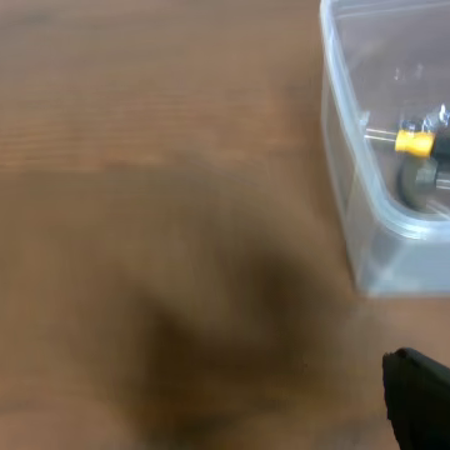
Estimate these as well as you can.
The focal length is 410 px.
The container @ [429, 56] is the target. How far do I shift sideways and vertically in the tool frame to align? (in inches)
8.3 inches to the right; 2.0 inches up.

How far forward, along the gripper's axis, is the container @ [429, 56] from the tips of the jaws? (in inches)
12.3 inches.

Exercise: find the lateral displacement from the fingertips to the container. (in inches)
8.3 inches to the right.

